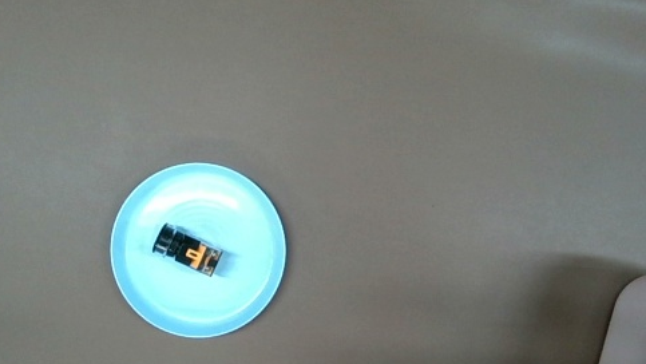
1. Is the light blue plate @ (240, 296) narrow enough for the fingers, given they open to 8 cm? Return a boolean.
False
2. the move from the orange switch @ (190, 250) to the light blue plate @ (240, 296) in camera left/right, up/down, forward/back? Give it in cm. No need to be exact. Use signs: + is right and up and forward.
[5, -5, 4]
